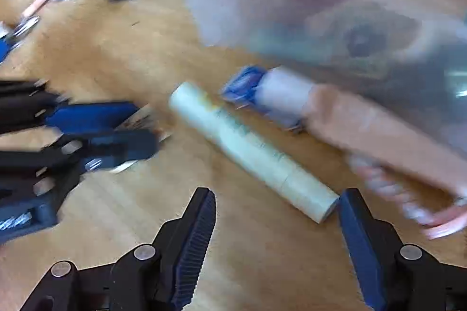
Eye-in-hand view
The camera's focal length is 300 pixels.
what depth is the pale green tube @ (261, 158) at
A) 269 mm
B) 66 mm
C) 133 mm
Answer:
C)
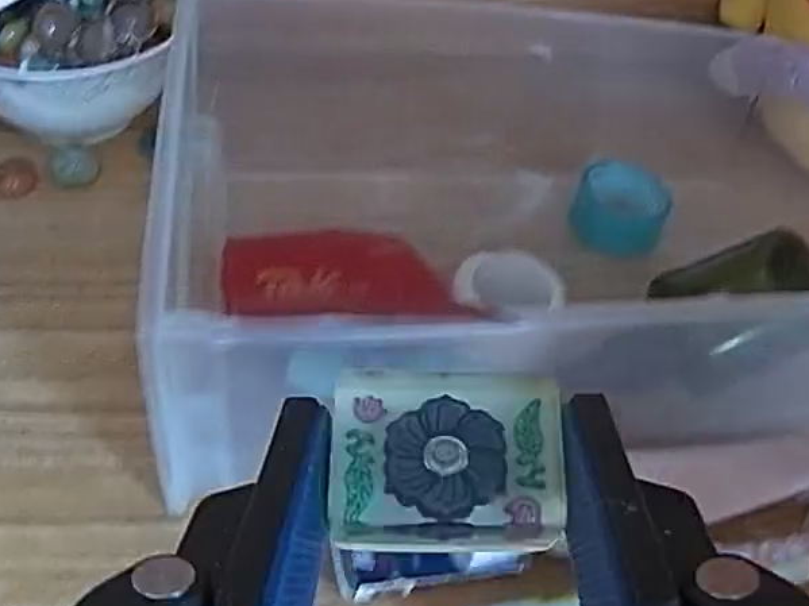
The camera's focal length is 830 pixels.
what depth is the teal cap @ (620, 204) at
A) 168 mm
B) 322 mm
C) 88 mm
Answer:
B)
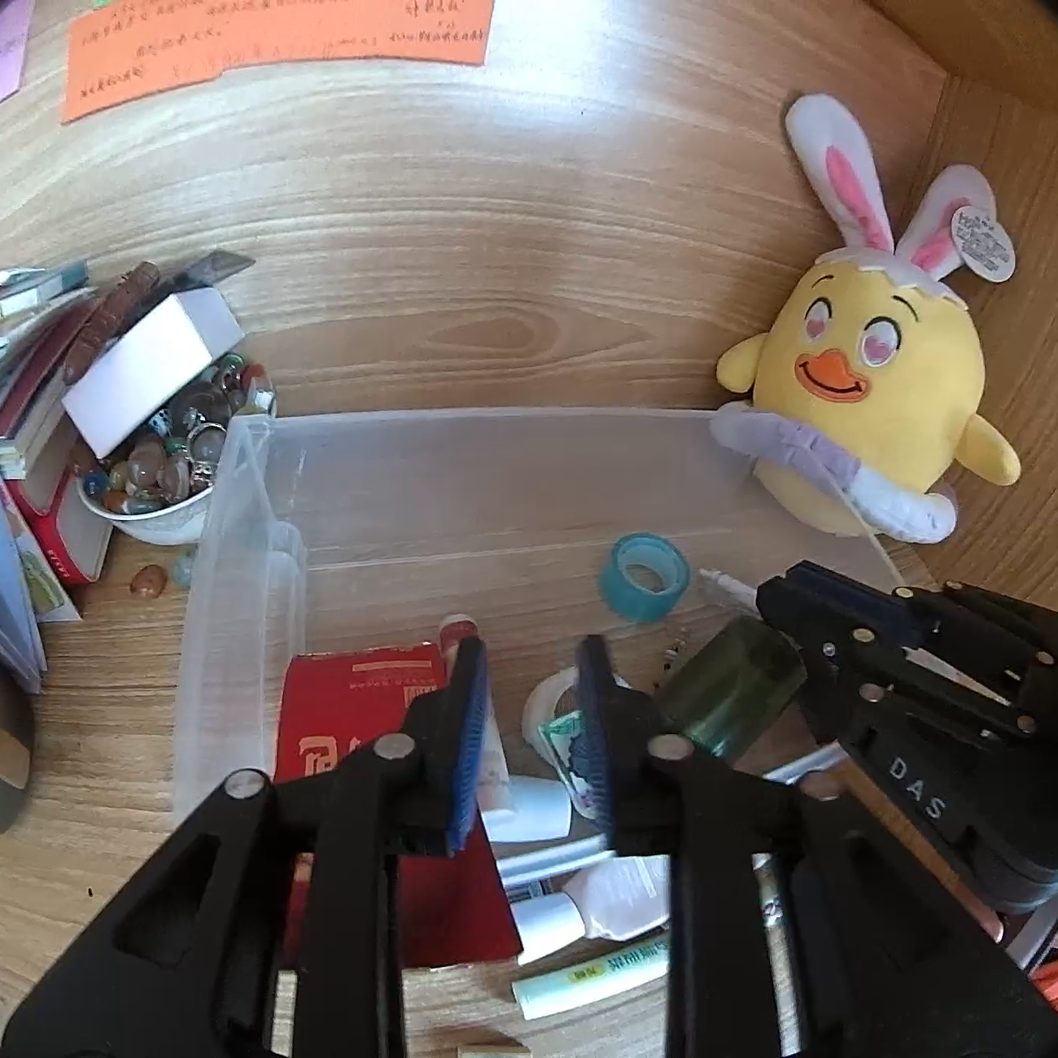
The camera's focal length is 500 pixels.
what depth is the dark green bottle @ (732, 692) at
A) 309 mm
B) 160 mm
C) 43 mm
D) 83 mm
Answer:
B)
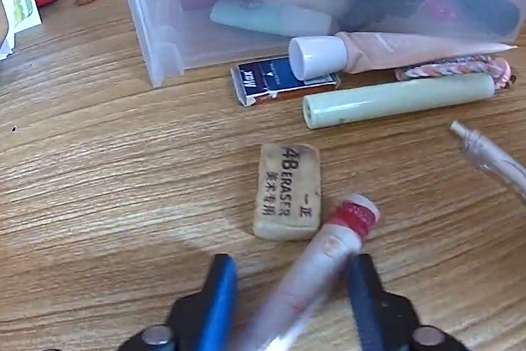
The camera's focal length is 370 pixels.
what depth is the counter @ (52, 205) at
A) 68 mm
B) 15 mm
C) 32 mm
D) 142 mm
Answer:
D)
